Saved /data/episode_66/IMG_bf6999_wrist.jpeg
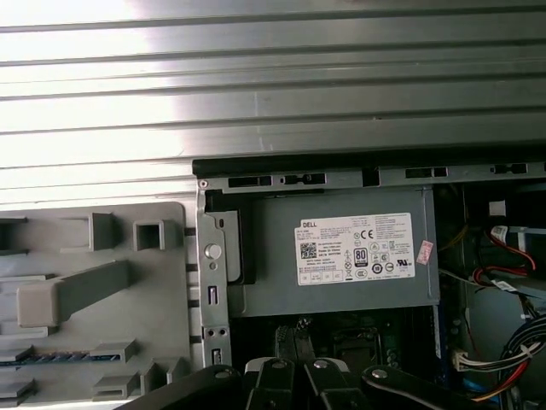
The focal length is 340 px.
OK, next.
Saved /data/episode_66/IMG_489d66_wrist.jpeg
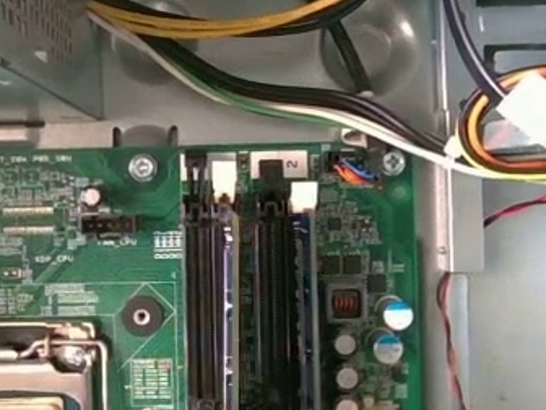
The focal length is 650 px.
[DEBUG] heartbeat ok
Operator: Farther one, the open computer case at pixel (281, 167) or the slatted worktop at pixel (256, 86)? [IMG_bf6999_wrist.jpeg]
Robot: The farther one is the slatted worktop.
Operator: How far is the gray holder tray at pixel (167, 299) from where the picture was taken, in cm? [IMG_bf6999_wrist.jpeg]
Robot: The depth is 36.8 centimeters.
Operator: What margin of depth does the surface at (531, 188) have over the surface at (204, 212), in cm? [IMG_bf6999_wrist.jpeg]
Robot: Close to 7.1 centimeters.
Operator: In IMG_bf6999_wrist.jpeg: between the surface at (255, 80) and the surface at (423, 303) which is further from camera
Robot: My answer is the surface at (255, 80).
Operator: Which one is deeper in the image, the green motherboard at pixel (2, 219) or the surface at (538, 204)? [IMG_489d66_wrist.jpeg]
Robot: The surface at (538, 204), it's more distant.
